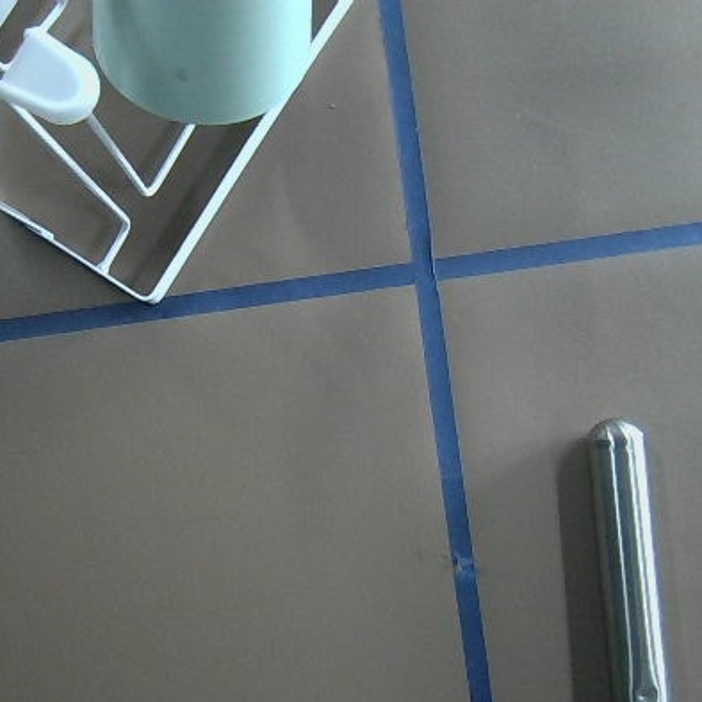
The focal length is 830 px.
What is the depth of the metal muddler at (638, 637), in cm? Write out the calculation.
Physical size ≈ 2.2 cm
Edges: (608, 640), (661, 636)
Apparent size = √((661 − 608)² + (640 − 636)²) = 53 px
Depth = focal length × physical size ÷ apparent size = 830 × 2.2 ÷ 53 = 34.5 cm
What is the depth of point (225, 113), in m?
0.274
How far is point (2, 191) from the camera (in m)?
0.373
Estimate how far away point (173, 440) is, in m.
0.376
